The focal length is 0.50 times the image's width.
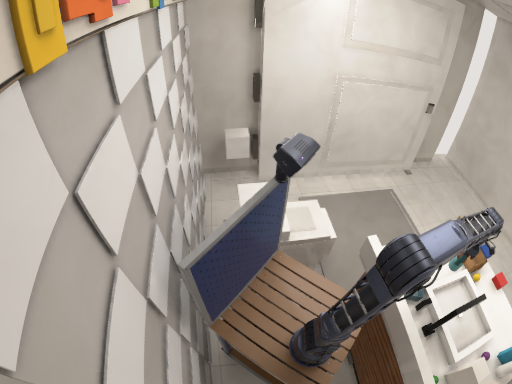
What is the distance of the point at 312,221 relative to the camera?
193.4cm

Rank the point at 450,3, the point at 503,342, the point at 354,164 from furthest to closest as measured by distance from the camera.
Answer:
the point at 354,164
the point at 450,3
the point at 503,342

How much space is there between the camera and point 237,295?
1.17 meters

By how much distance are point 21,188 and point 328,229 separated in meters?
1.90

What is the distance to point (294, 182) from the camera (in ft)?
9.96

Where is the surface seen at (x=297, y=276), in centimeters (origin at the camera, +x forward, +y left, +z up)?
(126.8, -21.5, -43.7)

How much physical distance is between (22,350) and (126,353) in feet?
0.91

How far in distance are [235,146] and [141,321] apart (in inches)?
85.43

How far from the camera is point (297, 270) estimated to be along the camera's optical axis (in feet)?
4.24

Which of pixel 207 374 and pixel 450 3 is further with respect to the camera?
pixel 450 3

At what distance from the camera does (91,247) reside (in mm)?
376

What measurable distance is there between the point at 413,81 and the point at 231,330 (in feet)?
9.54

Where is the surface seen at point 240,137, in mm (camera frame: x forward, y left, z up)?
(2476, 152, 534)

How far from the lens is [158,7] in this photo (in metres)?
0.75

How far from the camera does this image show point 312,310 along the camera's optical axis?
3.712 ft

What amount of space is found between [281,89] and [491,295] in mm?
2404

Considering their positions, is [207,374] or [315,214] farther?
[315,214]

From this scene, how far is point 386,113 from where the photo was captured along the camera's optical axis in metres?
2.56

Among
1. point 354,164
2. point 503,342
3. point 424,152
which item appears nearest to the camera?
point 503,342

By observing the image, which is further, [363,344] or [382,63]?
[382,63]

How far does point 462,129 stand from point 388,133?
1.81 meters

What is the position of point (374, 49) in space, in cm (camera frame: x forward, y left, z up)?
(202.7, -114.0, 137.1)

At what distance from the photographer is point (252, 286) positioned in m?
1.22
